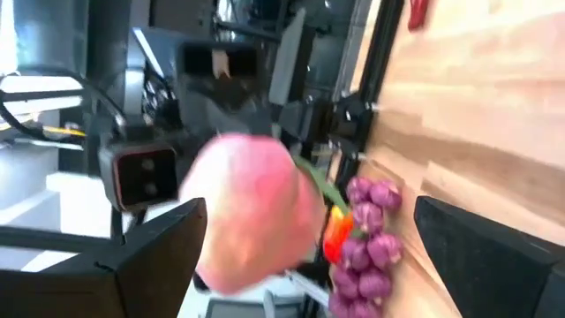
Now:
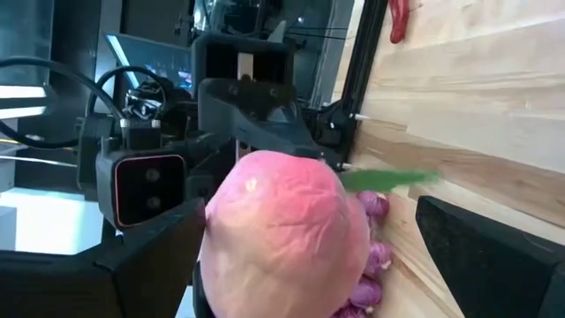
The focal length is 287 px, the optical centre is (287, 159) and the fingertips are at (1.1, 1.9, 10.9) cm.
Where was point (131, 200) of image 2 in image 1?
[131, 187]
